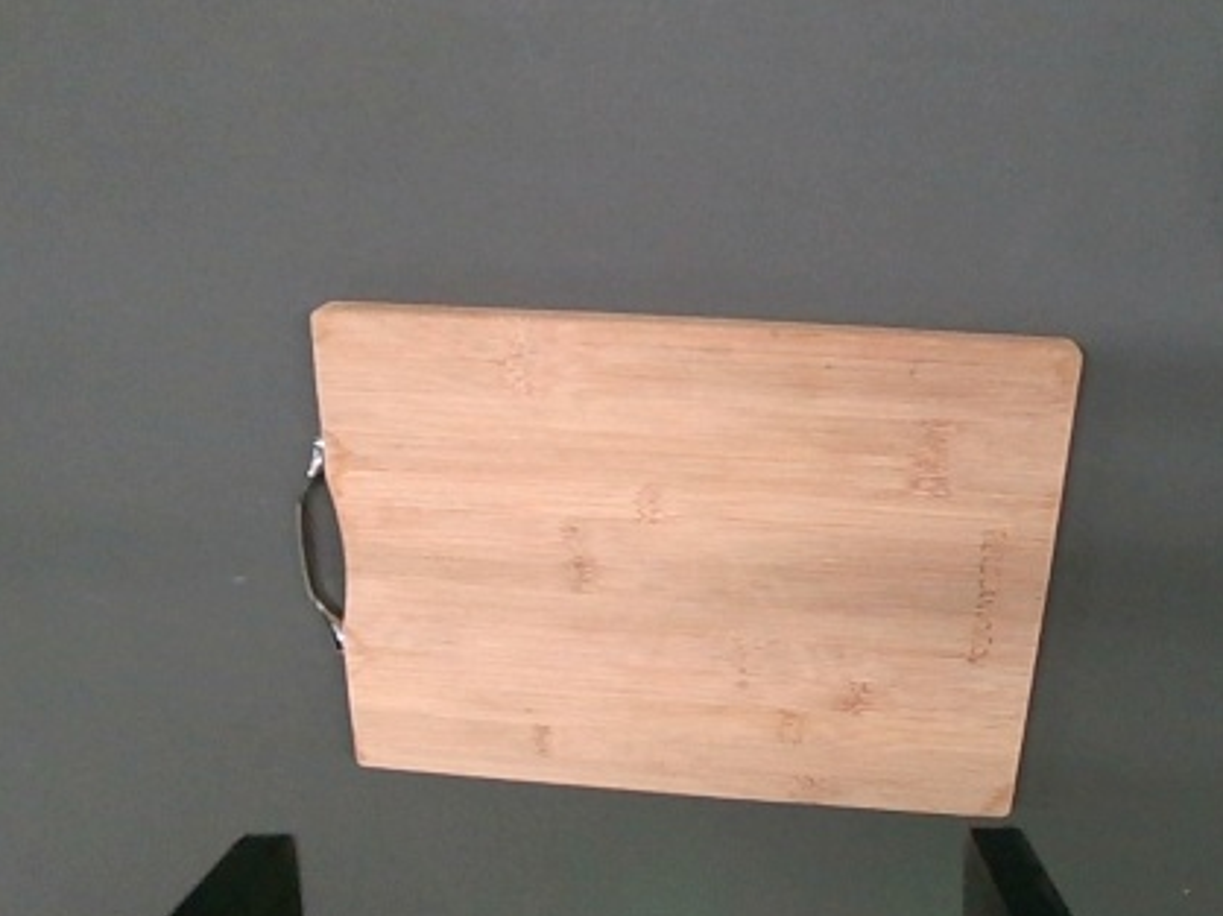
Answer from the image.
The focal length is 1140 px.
Query: Is the wooden cutting board more than 20 cm in width? Reply YES or NO.
Result: YES
Query: Estimate the camera's range to the wooden cutting board. (Unit: cm) No need to be exact.
Result: 52
